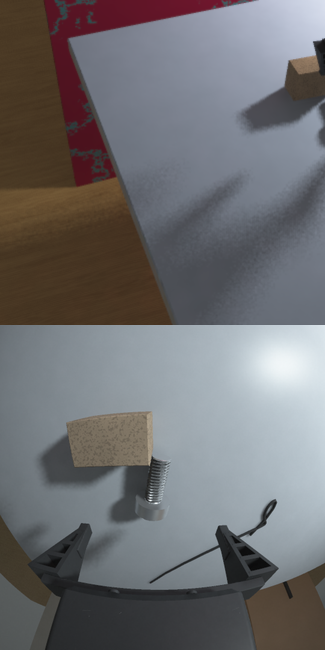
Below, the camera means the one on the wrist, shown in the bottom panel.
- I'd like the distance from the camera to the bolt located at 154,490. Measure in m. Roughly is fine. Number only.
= 0.16
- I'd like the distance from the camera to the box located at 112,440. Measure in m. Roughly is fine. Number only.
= 0.11
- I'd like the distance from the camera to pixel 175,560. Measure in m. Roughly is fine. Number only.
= 0.26
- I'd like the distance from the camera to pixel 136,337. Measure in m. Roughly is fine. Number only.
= 0.11
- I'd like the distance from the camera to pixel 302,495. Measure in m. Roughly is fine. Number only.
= 0.19
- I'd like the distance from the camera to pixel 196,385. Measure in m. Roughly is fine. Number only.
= 0.13
